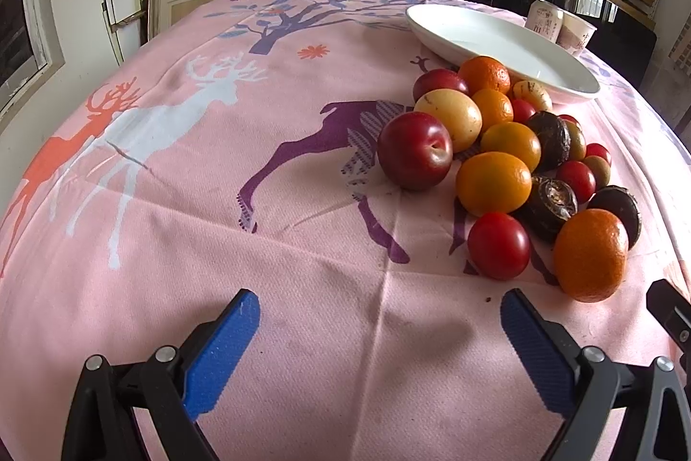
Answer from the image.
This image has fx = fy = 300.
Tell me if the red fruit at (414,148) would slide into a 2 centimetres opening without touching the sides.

no

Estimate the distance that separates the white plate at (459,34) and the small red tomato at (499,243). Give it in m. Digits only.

0.342

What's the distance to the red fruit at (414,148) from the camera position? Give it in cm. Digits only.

14.0

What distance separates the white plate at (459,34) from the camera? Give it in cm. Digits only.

34.1

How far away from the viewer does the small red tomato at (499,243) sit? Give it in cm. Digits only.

12.2

